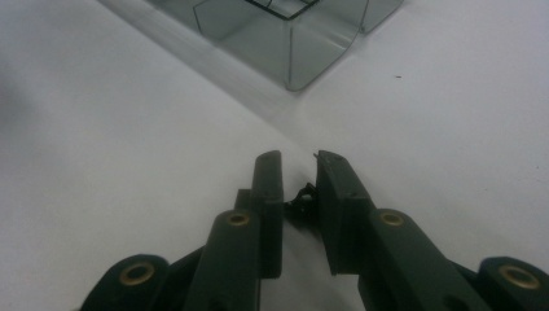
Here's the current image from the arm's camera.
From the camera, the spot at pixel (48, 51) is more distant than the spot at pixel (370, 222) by 9.8 centimeters.
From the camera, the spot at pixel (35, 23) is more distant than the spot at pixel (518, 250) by 7.4 centimeters.
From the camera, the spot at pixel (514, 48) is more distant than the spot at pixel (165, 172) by 3.5 centimeters.
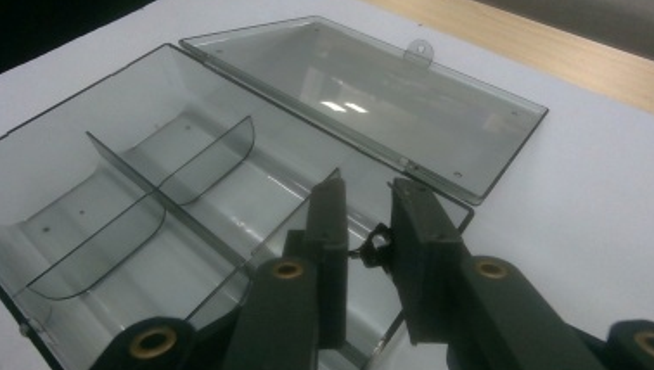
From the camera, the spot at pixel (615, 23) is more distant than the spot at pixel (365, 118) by 133.4 centimeters.
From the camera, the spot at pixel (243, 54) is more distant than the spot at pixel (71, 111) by 5.9 centimeters.
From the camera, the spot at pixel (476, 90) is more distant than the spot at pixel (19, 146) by 6.5 centimeters.
